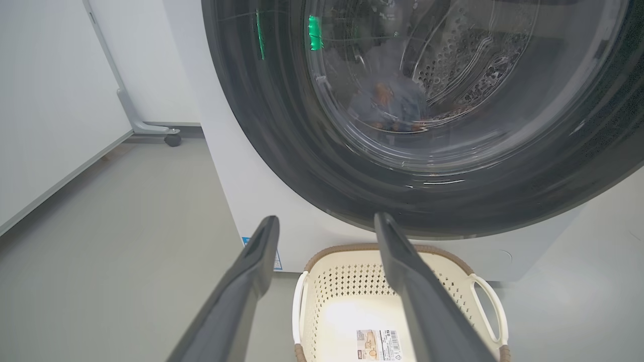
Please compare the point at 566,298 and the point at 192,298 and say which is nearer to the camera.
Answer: the point at 192,298
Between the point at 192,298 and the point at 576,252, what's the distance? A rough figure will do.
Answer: 1034mm
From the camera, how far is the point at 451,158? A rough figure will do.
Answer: 338mm
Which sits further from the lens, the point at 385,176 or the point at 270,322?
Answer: the point at 270,322
